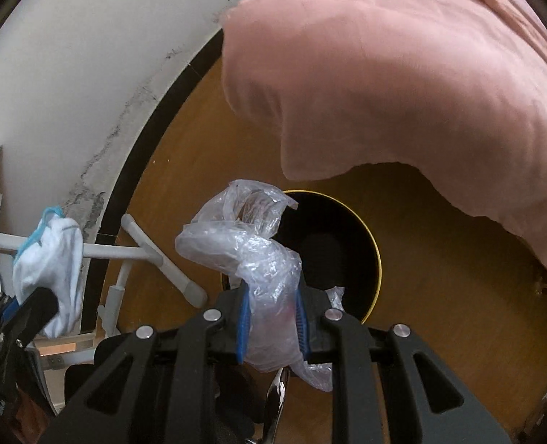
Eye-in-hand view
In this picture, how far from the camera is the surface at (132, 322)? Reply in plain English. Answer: Seen from the camera, the surface at (132, 322) lies at a depth of 71 cm.
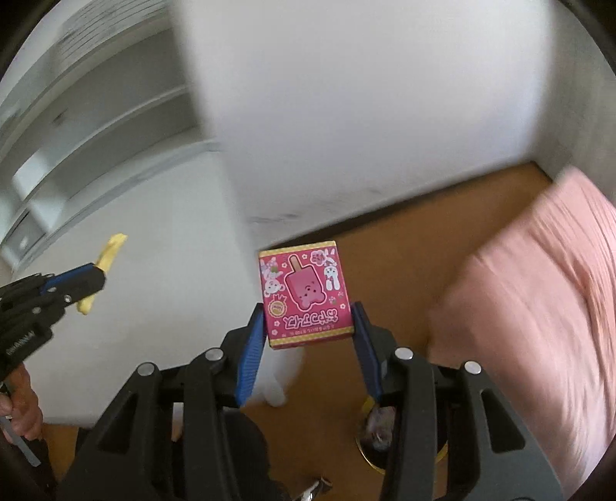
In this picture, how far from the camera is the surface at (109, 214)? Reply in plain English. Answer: Seen from the camera, the surface at (109, 214) lies at a depth of 30 cm.
